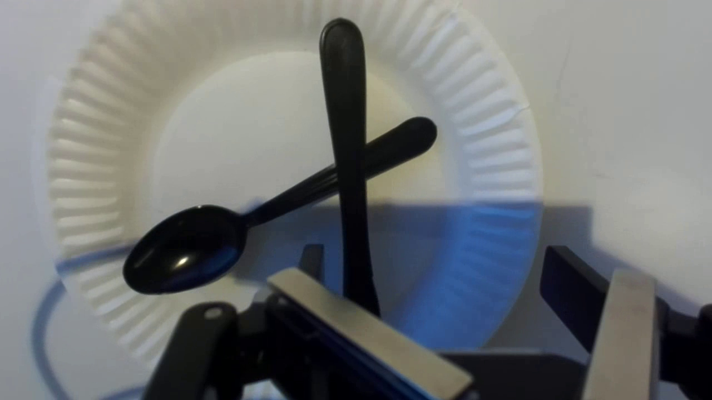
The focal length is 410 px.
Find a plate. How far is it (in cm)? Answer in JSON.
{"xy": [189, 126], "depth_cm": 18.6}
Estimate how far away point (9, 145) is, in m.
0.18
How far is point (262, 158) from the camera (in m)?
0.19
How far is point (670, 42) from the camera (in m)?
0.18
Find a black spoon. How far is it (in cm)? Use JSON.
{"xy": [186, 253], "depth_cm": 18.2}
